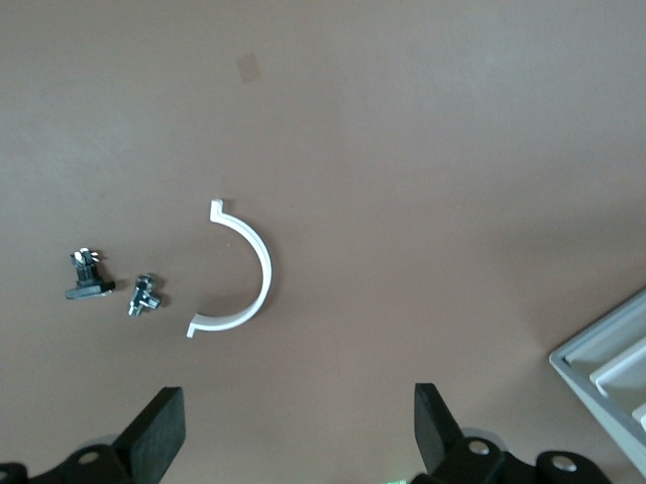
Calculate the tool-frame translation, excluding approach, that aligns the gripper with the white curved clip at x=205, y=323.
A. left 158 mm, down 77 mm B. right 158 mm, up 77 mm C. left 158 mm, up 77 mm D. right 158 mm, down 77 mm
A. left 158 mm, down 77 mm
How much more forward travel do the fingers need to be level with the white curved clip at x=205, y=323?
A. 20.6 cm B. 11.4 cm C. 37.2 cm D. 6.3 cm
C. 37.2 cm
